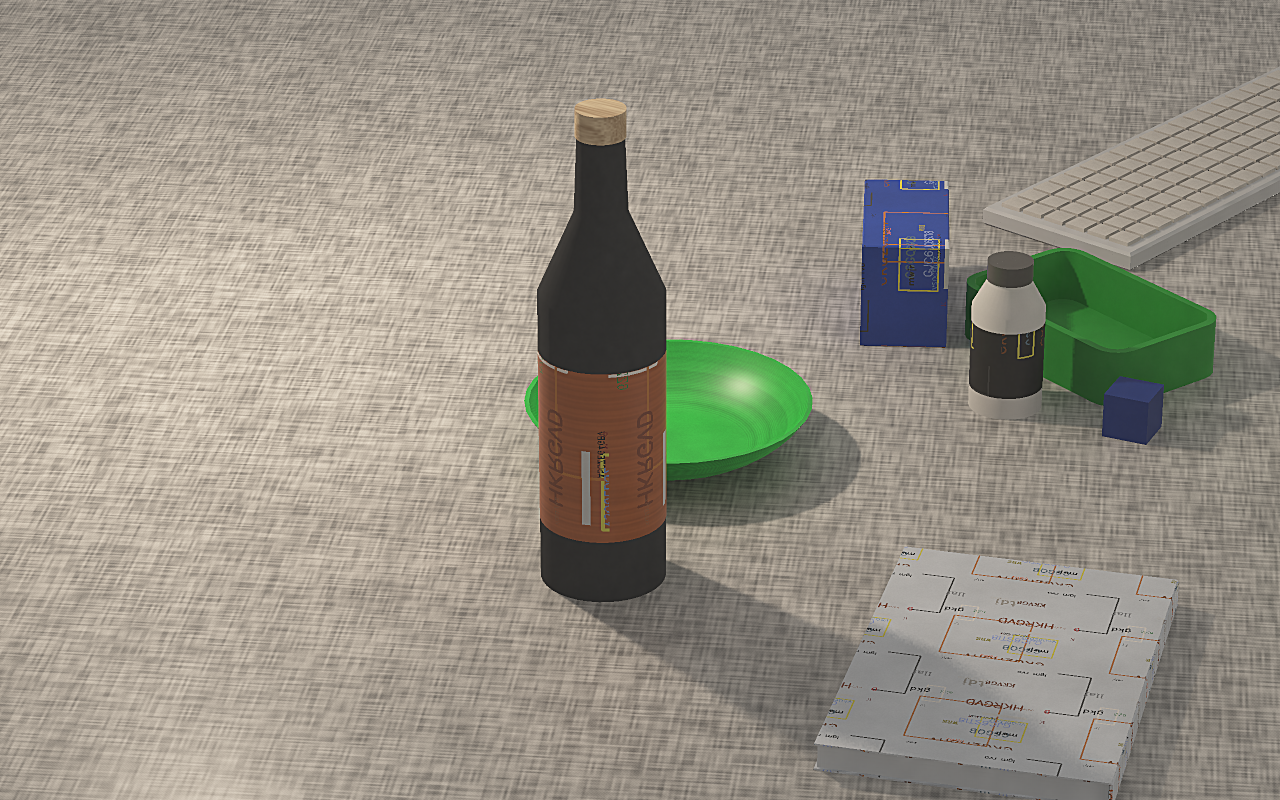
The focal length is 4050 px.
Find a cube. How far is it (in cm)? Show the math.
Pixel: (1132, 410)
Edge pixels: (1127, 440), (1138, 380)
Apparent span = √((1138 − 1127)² + (440 − 380)²) = 61 px
Real span ≈ 4.0 cm
Depth = focal length × real span ÷ apparent span = 4050 × 4.0 ÷ 61 = 265.6 cm
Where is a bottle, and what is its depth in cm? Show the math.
Pixel: (602, 384)
Edge pixels: (599, 99), (605, 601)
Apparent span = √((605 − 599)² + (601 − 99)²) = 502 px
Real span ≈ 30.7 cm
Depth = focal length × real span ÷ apparent span = 4050 × 30.7 ÷ 502 = 247.7 cm
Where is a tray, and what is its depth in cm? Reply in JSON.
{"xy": [1112, 326], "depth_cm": 276.7}
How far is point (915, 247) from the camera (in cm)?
271.3
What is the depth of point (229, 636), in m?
2.380
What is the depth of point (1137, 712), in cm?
227.0
